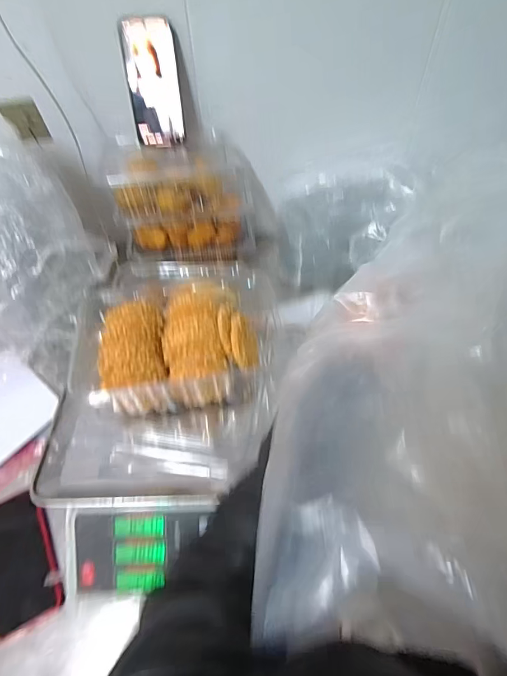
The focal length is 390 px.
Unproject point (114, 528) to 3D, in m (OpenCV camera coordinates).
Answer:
(-0.157, 0.215, 0.438)

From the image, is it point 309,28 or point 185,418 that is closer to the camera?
point 185,418

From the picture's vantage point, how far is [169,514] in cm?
43.9

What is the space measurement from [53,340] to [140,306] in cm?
26.4

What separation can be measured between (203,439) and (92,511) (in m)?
0.153

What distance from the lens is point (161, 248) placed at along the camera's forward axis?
0.726 m

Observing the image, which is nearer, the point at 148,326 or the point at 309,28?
the point at 148,326

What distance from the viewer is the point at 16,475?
21.92 inches

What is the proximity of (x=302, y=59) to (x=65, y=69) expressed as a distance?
1.636ft

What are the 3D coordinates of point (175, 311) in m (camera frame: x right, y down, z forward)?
(-0.099, -0.034, 0.492)

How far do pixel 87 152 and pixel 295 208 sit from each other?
1.270 feet

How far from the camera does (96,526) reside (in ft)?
1.439

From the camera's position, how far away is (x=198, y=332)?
46.2cm

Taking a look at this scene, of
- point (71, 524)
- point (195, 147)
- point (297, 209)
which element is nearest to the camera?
point (71, 524)

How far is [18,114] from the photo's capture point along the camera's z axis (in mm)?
659

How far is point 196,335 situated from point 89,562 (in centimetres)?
28.3

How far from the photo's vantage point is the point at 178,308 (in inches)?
19.33

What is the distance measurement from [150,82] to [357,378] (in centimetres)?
60.8

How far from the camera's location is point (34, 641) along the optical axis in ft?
1.453

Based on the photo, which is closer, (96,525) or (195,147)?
(96,525)

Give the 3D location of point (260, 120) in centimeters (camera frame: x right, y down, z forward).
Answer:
(1.6, -48.5, 87.5)

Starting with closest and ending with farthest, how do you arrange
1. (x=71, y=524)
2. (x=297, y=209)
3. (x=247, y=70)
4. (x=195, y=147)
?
1. (x=71, y=524)
2. (x=195, y=147)
3. (x=297, y=209)
4. (x=247, y=70)

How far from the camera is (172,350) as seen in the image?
45.6cm
